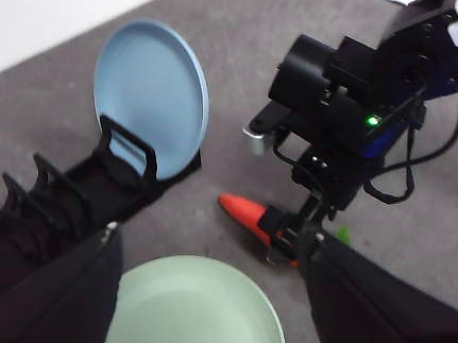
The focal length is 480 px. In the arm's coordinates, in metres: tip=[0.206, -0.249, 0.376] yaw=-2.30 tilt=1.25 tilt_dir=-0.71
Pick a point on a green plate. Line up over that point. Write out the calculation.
Green plate: pixel (196, 330)
Going straight down, the gripper lands: below the image
Offset right in the image: about -0.034 m
Offset up in the image: about 0.166 m
Image right, in the arm's axes = (cos(yaw), sin(yaw)) = (cos(-2.30), sin(-2.30)) = (-0.666, -0.746)
Image up, in the arm's axes = (-sin(yaw), cos(yaw)) = (0.746, -0.666)
Move = offset right * image right + offset up * image up = -0.034 * (-0.666, -0.746) + 0.166 * (0.746, -0.666) = (0.146, -0.085) m
Goal = tip + move = (0.206, -0.249) + (0.146, -0.085) = (0.352, -0.334) m
Length of the move = sqrt(0.146^2 + (-0.085)^2) = 0.169 m
Lined up already (within 0.02 m)? 0.169 >= 0.02, so no
